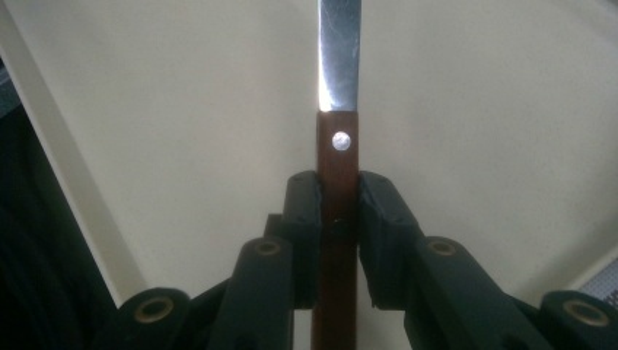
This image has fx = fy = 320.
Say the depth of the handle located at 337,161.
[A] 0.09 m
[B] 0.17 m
[A] 0.09 m
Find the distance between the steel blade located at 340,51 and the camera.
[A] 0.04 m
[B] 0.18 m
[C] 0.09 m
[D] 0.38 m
[C] 0.09 m
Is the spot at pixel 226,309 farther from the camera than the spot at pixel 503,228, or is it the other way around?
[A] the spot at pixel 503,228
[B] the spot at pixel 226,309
[A] the spot at pixel 503,228
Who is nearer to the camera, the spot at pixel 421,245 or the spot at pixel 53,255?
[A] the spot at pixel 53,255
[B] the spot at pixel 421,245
[B] the spot at pixel 421,245
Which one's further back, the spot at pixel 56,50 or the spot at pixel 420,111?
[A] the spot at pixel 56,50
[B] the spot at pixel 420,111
[A] the spot at pixel 56,50
